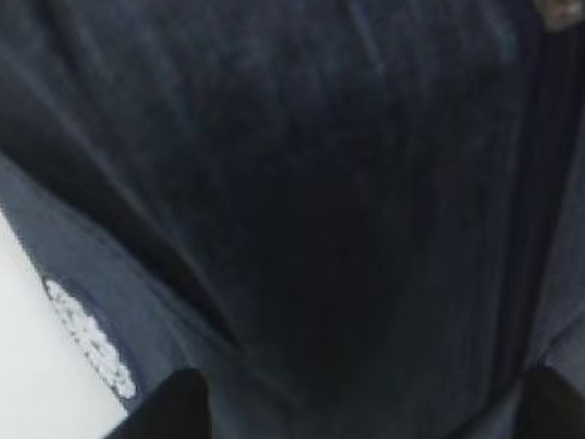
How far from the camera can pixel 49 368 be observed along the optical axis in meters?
0.21

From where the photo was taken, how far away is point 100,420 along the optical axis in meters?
0.20

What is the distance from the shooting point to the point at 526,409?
4.09 inches

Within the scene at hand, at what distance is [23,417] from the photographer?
210mm

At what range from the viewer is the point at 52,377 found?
0.701ft

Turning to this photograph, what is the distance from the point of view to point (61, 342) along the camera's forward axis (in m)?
0.22

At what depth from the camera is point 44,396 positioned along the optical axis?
212 millimetres
